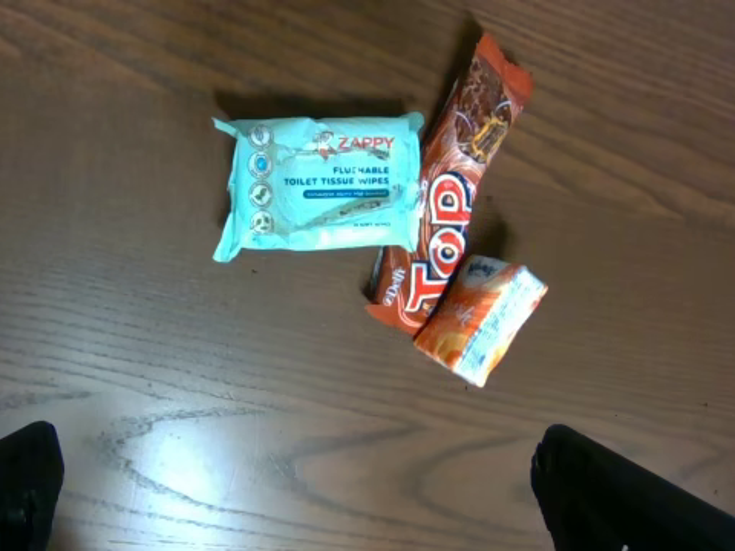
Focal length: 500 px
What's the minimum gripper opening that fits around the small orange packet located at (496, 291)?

roughly 0.046 m

